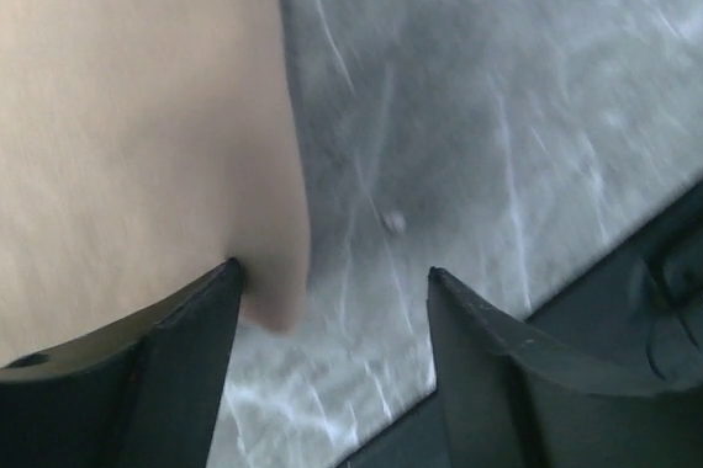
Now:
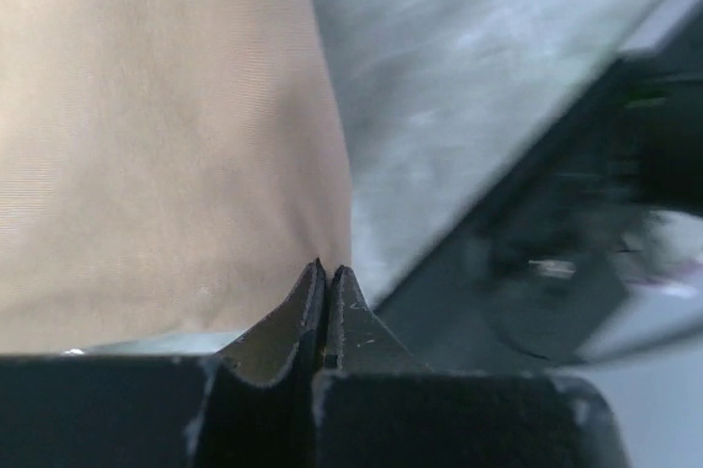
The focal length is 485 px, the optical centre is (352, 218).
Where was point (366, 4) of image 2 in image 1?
out of view
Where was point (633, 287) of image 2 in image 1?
out of view
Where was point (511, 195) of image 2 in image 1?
[689, 217]
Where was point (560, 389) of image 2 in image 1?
on the gripper
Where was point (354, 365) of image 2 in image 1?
on the gripper
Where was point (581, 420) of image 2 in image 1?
on the gripper
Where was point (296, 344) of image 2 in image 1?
on the gripper
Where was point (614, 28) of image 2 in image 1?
out of view
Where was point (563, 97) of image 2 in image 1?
out of view
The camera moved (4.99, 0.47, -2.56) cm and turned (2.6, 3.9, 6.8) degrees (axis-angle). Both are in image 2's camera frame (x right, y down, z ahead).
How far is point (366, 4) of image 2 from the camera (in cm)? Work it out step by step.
In image 1: out of view, so can't triangulate
Depth by eye ≈ 18.9 cm
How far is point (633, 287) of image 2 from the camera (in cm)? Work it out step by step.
In image 1: out of view, so can't triangulate
Depth by eye ≈ 28.5 cm
